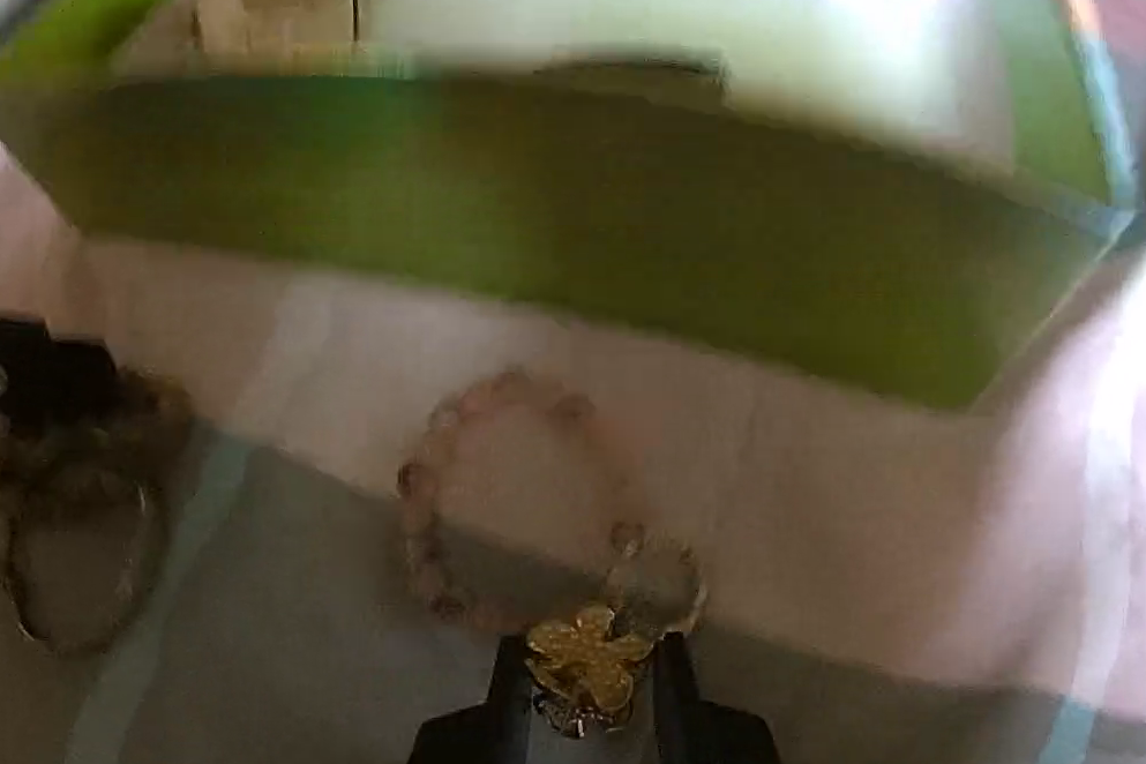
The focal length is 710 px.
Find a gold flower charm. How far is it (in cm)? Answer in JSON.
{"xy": [584, 666], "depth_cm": 12.0}
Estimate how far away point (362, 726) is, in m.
0.133
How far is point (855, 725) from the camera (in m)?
0.129
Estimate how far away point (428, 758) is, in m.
0.086
